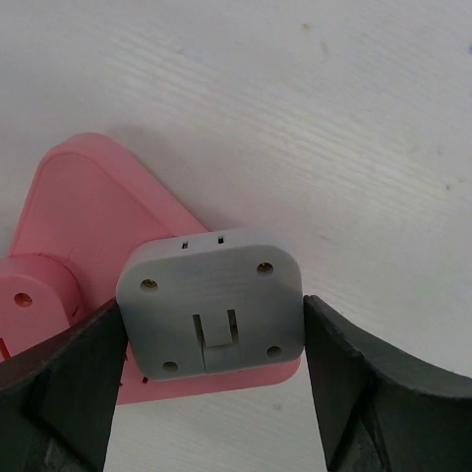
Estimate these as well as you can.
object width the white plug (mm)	62
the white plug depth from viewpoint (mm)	132
